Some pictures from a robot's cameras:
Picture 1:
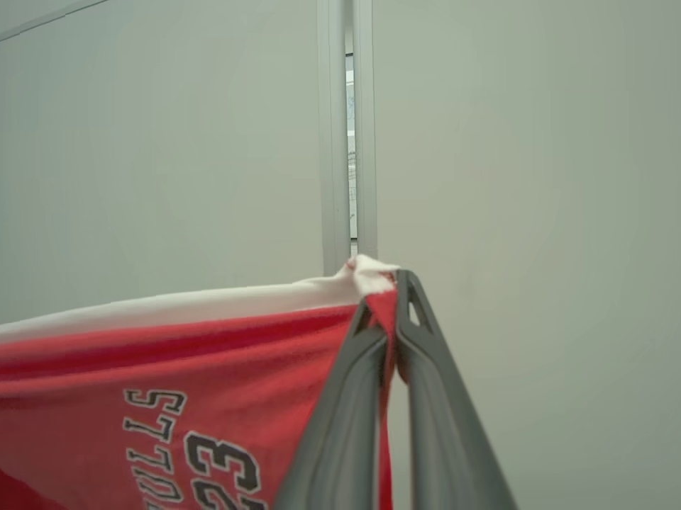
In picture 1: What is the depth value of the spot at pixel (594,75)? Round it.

About 37 cm.

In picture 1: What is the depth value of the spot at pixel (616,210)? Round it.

I'd say 37 cm.

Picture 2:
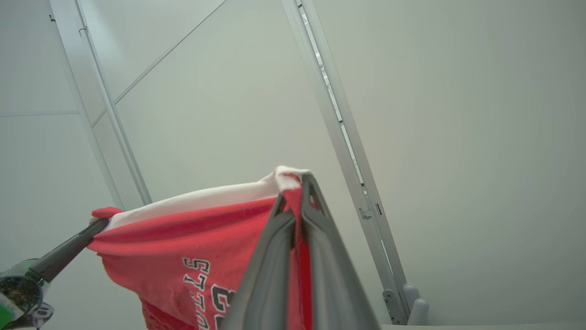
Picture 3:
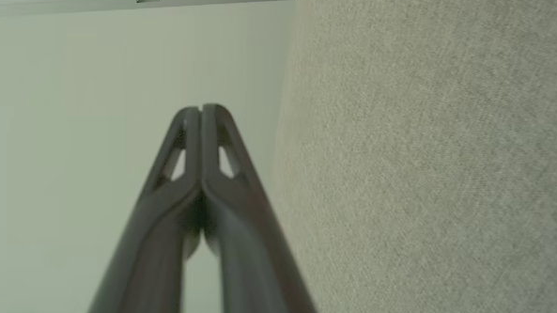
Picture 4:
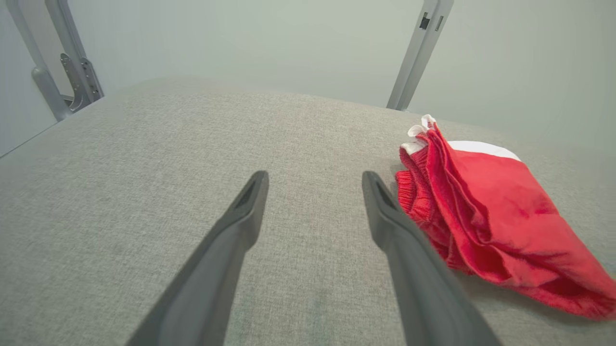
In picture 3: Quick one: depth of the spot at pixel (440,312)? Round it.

24 cm or so.

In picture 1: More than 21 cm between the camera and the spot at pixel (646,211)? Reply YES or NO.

YES

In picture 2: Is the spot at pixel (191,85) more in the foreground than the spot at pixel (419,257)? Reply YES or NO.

NO

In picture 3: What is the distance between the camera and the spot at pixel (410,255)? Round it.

It's roughly 25 cm from the lens.

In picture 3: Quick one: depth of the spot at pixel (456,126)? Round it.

Maybe 20 cm.

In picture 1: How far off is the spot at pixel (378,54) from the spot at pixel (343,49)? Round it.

Looks like 5 cm.

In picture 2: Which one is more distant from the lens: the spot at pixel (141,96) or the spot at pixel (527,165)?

That's the spot at pixel (141,96).

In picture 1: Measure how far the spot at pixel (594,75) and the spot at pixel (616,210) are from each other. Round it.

~16 cm

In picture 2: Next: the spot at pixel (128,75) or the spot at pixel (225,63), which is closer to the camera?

the spot at pixel (225,63)

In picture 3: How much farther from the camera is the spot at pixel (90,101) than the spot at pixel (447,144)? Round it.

The gap is 42 cm.

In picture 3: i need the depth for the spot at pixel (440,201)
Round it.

It's about 22 cm away.

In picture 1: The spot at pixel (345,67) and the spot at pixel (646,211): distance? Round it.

Looks like 41 cm.

